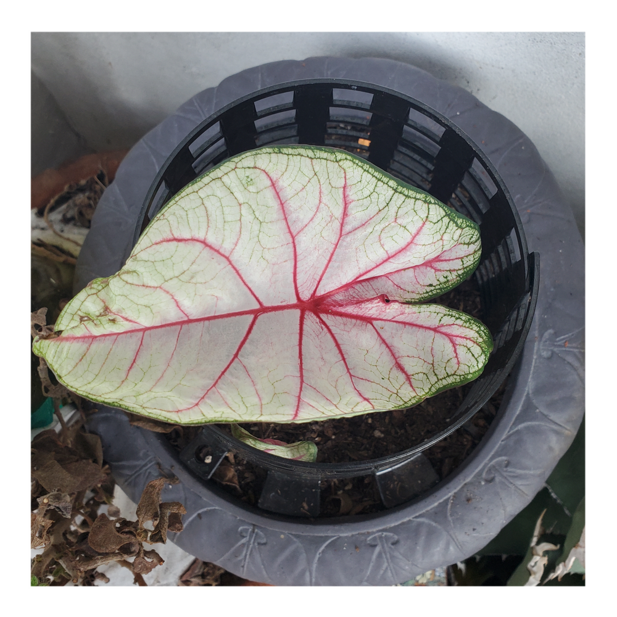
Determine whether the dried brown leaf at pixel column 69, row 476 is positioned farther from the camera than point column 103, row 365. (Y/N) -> Y
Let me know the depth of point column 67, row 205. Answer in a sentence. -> Point column 67, row 205 sits 62.0 centimetres from the camera.
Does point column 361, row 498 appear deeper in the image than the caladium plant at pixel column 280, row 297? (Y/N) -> Y
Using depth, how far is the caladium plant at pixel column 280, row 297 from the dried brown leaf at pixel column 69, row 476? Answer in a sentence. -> The Euclidean distance from the caladium plant at pixel column 280, row 297 to the dried brown leaf at pixel column 69, row 476 measures 20.6 centimetres.
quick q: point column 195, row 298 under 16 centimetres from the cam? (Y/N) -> N
